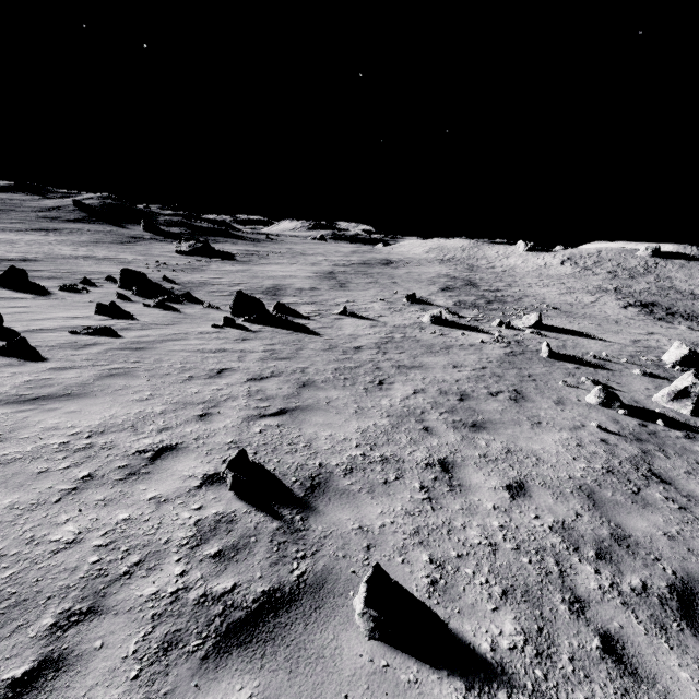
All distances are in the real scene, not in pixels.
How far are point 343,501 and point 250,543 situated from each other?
1221 millimetres

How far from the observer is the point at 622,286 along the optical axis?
48.4m

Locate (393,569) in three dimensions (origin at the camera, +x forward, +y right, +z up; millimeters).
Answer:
(3318, 420, -2090)

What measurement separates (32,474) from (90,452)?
2.03 ft

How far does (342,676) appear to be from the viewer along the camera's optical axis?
2.34 m

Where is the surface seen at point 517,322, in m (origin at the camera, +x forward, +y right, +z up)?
(22.36, 10.73, 1.71)

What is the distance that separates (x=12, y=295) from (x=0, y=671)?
2106cm

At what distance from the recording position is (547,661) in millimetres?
2660

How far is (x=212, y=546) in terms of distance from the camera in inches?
129

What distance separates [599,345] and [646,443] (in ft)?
43.2

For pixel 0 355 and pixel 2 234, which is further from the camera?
pixel 2 234

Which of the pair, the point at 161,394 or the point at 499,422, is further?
the point at 499,422

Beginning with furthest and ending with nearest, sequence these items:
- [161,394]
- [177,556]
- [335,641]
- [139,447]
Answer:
[161,394], [139,447], [177,556], [335,641]

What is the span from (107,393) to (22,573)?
439cm

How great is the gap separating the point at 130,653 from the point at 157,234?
286 feet

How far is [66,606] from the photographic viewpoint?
2.53 metres

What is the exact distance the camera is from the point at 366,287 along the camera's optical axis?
33.9 meters

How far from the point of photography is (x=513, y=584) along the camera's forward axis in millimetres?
3355

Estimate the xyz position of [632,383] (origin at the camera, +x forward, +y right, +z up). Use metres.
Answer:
(12.98, 10.52, -1.28)

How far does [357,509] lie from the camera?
13.5ft

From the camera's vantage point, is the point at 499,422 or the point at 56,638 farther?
the point at 499,422

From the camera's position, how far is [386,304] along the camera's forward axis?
26.0 m

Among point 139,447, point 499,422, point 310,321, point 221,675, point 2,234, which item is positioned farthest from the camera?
point 2,234
